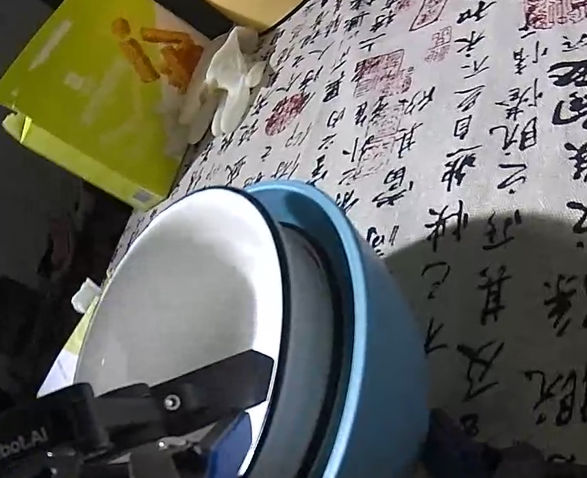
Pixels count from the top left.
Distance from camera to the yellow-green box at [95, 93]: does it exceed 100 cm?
no

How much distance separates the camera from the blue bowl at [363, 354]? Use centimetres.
approx. 9.5 cm

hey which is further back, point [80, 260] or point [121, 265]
point [80, 260]

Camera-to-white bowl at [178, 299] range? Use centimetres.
approx. 17.3 cm

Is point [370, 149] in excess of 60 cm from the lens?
no

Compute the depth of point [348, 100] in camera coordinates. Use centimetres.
approx. 31.8 cm

